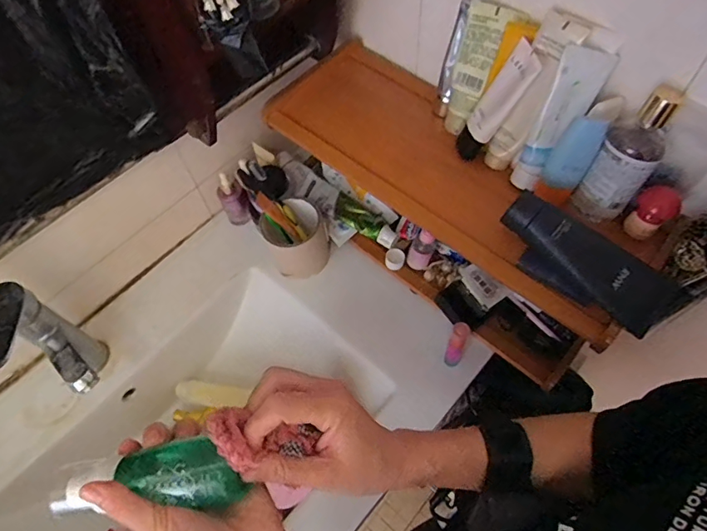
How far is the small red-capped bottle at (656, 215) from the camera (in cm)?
50.3
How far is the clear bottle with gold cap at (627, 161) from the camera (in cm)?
48.5
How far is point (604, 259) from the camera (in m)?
0.457
